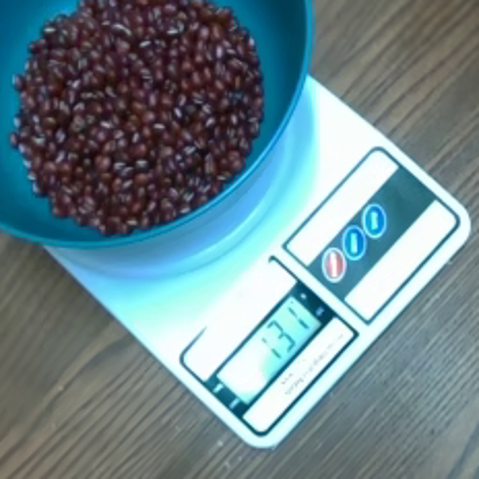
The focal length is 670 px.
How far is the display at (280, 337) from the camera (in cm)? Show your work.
Physical span ≈ 5.2 cm
Edges: (232, 389), (307, 309)
Span in the image = √((307 - 232)² + (389 - 309)²) = 110 px
Depth = focal length · physical span / span in the image = 670 · 5.2 / 110 = 31.7 cm
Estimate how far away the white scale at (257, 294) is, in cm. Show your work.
Physical span ≈ 15.3 cm
Edges: (156, 355), (371, 125)
Span in the image = √((371 - 156)² + (355 - 125)²) = 315 px
Depth = focal length · physical span / span in the image = 670 · 15.3 / 315 = 32.5 cm
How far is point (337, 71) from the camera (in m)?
0.354
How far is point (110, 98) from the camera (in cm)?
30.5
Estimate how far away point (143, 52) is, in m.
0.307
